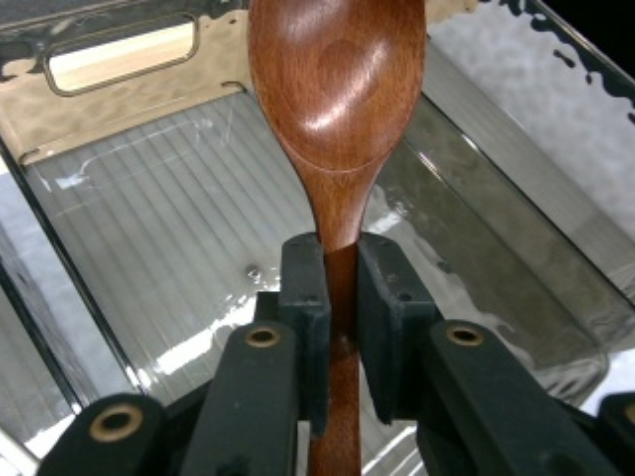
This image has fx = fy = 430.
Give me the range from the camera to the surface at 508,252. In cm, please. 19.7 centimetres
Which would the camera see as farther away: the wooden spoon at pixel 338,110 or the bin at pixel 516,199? the bin
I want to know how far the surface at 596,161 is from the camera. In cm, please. 31.7 centimetres
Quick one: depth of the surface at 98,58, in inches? 8.7 inches
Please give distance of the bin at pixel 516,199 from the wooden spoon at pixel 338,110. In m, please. 0.148 metres
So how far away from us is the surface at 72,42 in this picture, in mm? 206 millimetres
